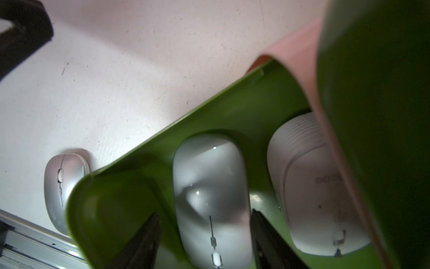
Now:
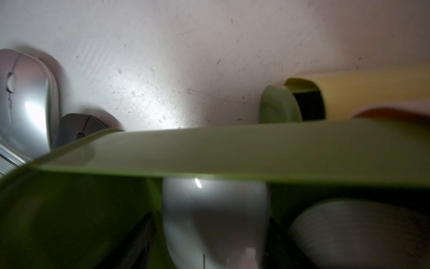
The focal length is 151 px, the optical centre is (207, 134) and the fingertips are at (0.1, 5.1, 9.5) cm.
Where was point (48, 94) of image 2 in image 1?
[84, 174]
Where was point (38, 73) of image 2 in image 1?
[76, 162]
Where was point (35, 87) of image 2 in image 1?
[75, 173]
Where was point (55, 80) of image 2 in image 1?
[87, 163]
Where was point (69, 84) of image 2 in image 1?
[96, 162]
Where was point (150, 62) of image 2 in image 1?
[145, 122]
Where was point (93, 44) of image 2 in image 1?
[107, 128]
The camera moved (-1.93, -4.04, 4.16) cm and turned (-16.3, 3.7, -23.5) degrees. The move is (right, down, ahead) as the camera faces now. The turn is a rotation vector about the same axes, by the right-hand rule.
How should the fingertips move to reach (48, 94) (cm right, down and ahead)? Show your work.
In image 1: (84, 174)
Lens distortion: small
With the camera's turn undone = (84, 174) rotated by (16.3, -3.7, 23.5) degrees = (68, 75)
Parallax in x = 68 − 48 = 20 px
Pixels from centre = 68 − 207 = -139 px
Depth = (focal length × move right − pixels from centre × move ahead) ÷ parallax = (151 × (-1.93) − (-139) × 4.16) ÷ 20 = (-291.43 − (-578.24)) ÷ 20 = 286.81 ÷ 20 = 14.3 cm
Right of the camera ≈ -15.2 cm
Down from the camera ≈ -3.6 cm
From the fingertips = (right, down, depth) − fingertips = (-15.2, -3.6, 14.3) − (0.1, 5.1, 9.5) = (-15.3, -8.7, 4.8) cm
Would closing now pinch that exact spot? no
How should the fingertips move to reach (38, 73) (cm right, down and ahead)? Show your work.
In image 1: (76, 162)
Lens distortion: small
With the camera's turn undone = (76, 162) rotated by (16.3, -3.7, 23.5) degrees = (61, 58)
Parallax in x = 61 − 38 = 23 px
Pixels from centre = 61 − 207 = -146 px
Depth = (focal length × move right − pixels from centre × move ahead) ÷ parallax = (151 × (-1.93) − (-146) × 4.16) ÷ 23 = (-291.43 − (-607.36)) ÷ 23 = 315.93 ÷ 23 = 13.7 cm
Right of the camera ≈ -15.4 cm
Down from the camera ≈ -5.2 cm
From the fingertips = (right, down, depth) − fingertips = (-15.4, -5.2, 13.7) − (0.1, 5.1, 9.5) = (-15.5, -10.3, 4.2) cm
Would closing now pinch that exact spot? no
